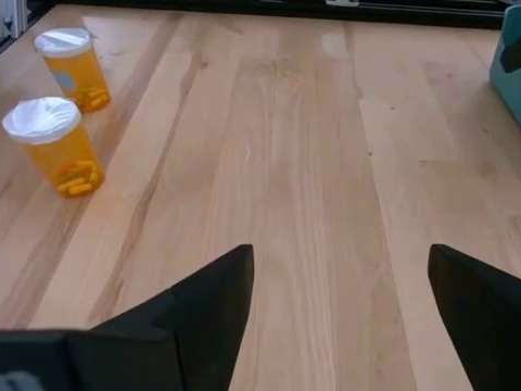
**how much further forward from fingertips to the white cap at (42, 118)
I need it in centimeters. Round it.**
15 cm

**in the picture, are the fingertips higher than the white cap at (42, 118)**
no

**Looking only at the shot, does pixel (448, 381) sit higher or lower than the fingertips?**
lower

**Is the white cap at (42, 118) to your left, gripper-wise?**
yes

